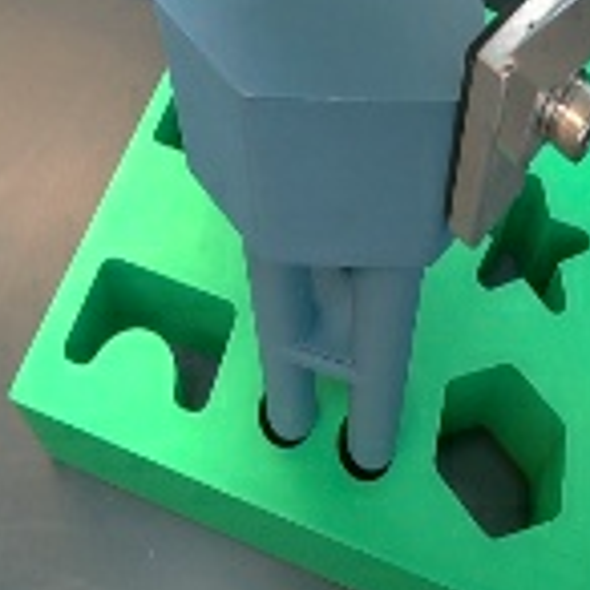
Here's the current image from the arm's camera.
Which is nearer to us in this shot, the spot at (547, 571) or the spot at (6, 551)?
the spot at (547, 571)
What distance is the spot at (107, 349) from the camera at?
~0.26 meters
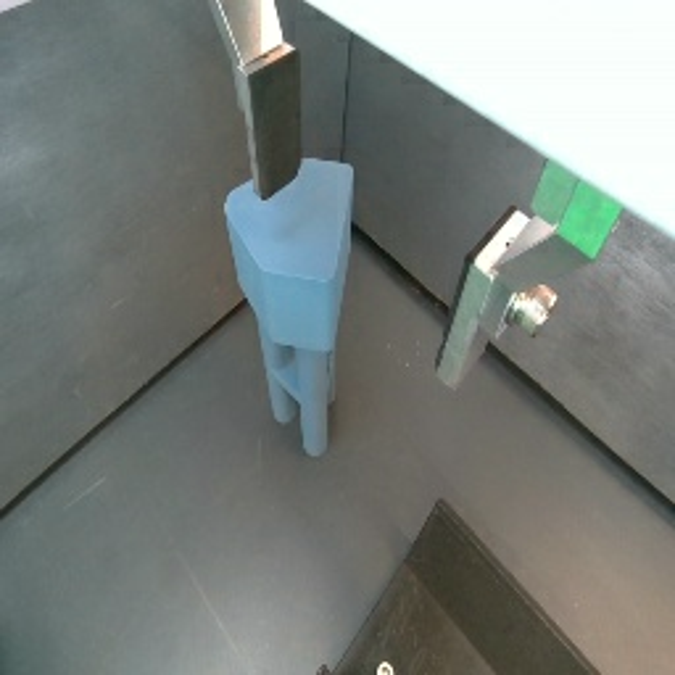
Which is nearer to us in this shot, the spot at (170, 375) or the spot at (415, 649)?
the spot at (415, 649)
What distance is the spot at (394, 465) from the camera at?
~0.30 meters
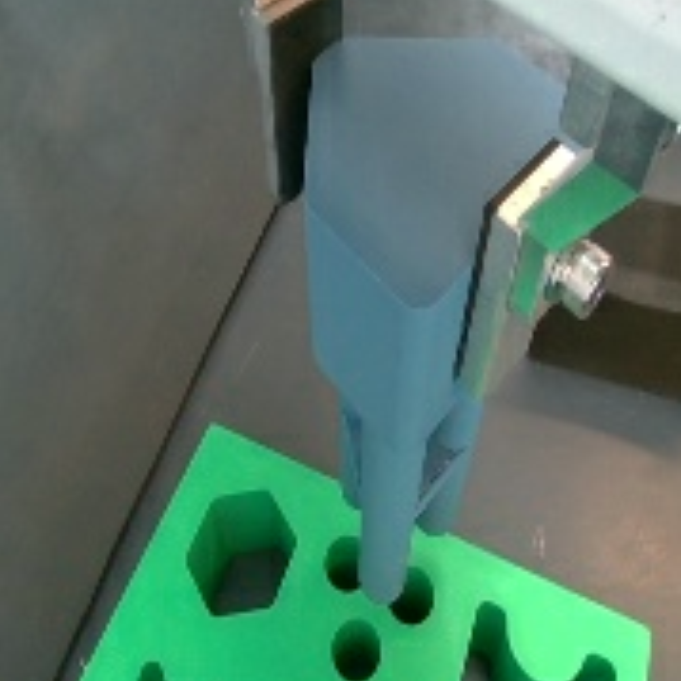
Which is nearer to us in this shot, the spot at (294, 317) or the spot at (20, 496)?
the spot at (20, 496)
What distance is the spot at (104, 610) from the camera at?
~0.33 meters
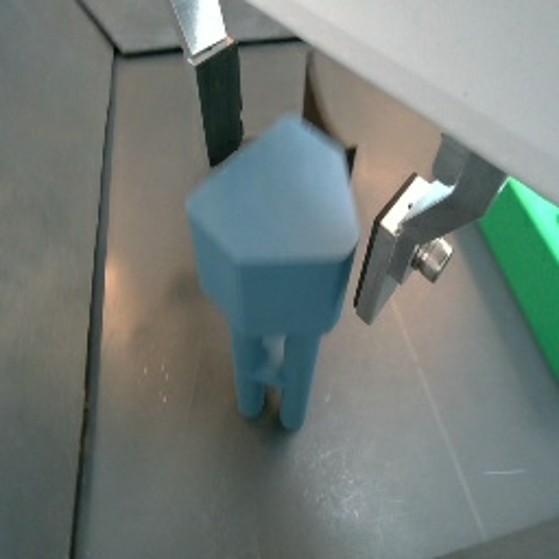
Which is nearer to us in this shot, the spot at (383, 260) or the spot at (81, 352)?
the spot at (383, 260)
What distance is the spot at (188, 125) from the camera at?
~0.40 meters
